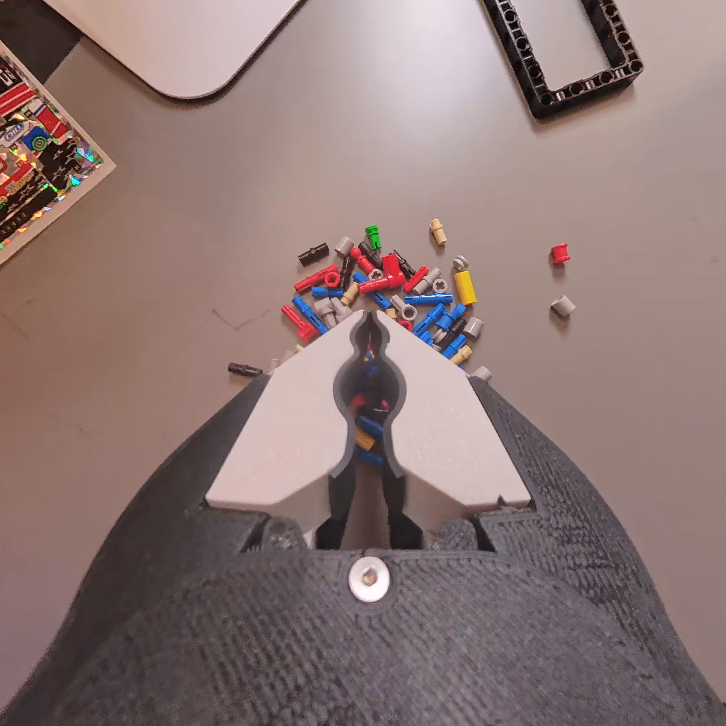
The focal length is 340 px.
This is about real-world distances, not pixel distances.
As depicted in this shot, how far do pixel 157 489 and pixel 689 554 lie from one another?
229 mm

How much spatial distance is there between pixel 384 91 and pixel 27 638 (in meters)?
0.327

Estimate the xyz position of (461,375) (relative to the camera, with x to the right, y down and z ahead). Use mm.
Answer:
(28, 3, 96)

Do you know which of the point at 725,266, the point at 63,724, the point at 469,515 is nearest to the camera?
the point at 63,724

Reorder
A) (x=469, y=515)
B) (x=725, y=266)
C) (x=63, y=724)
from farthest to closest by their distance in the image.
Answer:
(x=725, y=266)
(x=469, y=515)
(x=63, y=724)

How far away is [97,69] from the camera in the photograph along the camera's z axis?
0.592 feet

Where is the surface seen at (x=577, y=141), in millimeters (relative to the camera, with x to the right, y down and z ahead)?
(112, -116, 170)

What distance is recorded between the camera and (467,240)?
172mm

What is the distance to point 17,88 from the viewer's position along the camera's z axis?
0.594 ft

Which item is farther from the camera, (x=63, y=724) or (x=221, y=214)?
(x=221, y=214)

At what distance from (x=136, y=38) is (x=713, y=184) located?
0.311m

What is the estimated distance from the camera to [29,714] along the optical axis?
1.75 inches

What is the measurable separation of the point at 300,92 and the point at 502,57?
0.110 m

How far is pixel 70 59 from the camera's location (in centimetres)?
18.1

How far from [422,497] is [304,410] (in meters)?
0.034

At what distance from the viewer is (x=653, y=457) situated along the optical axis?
0.545 ft

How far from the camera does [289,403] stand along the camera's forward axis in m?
0.088

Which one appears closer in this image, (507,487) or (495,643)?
(495,643)

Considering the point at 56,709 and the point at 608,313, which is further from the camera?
the point at 608,313

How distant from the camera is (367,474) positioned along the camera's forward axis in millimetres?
172

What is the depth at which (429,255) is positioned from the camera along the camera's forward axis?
17.3cm

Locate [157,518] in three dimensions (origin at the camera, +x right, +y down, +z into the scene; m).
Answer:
(-0.037, 0.028, 0.064)

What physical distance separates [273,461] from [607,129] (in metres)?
0.226
